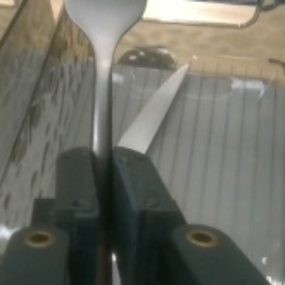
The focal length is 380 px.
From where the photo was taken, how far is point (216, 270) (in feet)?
0.208

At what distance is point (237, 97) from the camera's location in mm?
287

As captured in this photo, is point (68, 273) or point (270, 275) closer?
point (68, 273)

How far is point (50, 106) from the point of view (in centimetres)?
23.1

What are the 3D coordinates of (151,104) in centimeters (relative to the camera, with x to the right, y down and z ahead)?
(0.5, -2.8, 28.4)

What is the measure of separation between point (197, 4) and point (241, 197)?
0.131 metres

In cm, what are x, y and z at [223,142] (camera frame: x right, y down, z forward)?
(5.3, 0.0, 27.0)

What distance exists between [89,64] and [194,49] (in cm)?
8.1

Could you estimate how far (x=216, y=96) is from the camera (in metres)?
0.289

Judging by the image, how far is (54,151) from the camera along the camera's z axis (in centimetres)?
25.0

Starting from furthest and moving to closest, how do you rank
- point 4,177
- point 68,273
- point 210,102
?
1. point 210,102
2. point 4,177
3. point 68,273

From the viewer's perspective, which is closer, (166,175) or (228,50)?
(166,175)

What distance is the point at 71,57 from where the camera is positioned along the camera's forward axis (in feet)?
0.854

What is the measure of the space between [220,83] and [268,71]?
35mm

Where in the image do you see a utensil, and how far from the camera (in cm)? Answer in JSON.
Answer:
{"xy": [154, 114], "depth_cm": 28.0}

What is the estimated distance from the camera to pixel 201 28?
0.932ft

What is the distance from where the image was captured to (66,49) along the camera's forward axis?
0.247m

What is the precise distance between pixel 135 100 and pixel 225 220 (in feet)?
0.346
